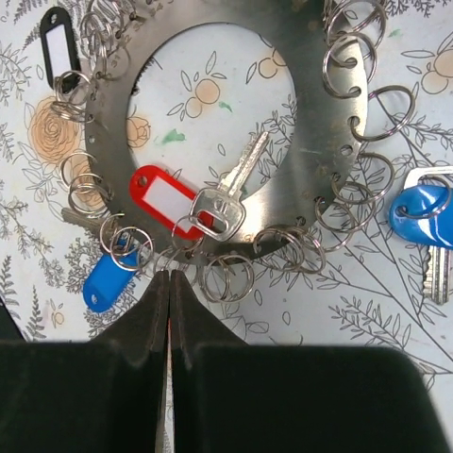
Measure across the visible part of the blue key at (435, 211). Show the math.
Actual size ≈ 2.2 cm
Opposite edges: (430, 244), (439, 186)
Size in the image = √((439 − 430)² + (244 − 186)²) = 59 px
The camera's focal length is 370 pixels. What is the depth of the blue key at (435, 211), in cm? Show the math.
Depth = focal length × actual size / size in the image = 370 × 2.2 / 59 = 13.8 cm
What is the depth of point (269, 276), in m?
0.172
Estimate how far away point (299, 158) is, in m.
0.158
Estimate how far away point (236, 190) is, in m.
0.174
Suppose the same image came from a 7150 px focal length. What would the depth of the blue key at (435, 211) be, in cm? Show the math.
Depth = focal length × actual size / size in the image = 7150 × 2.2 / 59 = 266.6 cm
